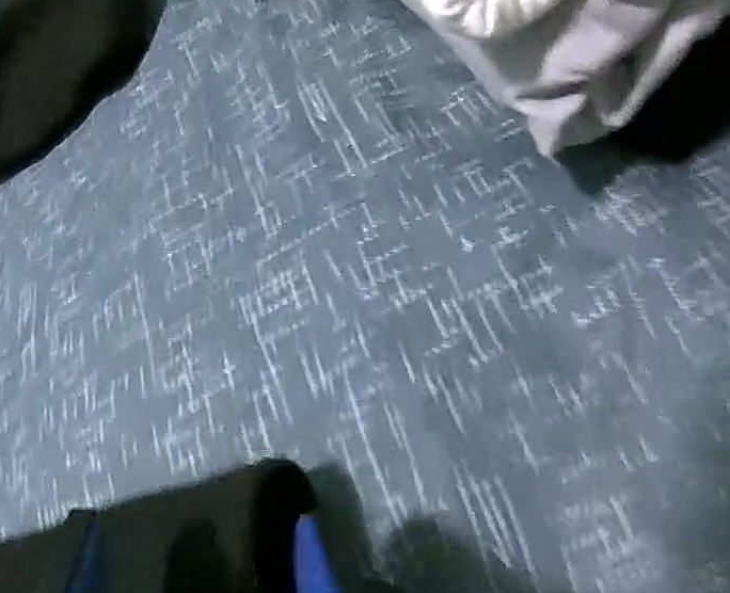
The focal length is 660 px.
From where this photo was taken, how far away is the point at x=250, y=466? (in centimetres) Somewhere near 15.5 cm.
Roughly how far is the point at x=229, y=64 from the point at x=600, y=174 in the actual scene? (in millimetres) Around 156 mm, point to point.
